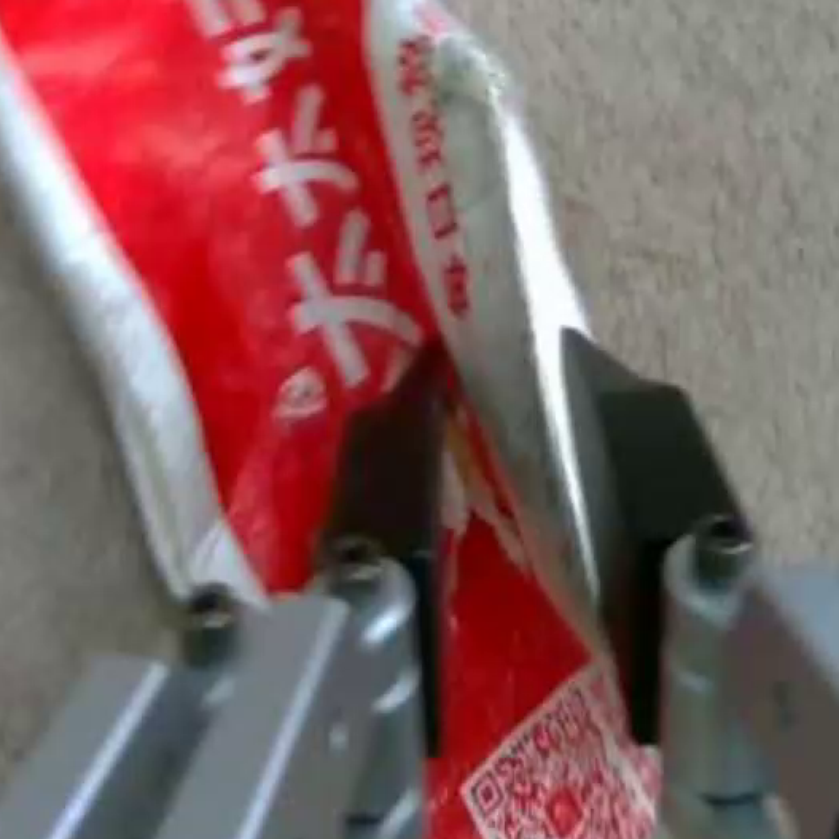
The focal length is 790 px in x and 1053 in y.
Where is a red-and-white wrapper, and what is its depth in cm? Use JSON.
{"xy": [269, 166], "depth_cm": 14.1}
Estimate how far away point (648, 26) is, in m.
0.233
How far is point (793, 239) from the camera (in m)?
0.234
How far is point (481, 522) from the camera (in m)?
0.134
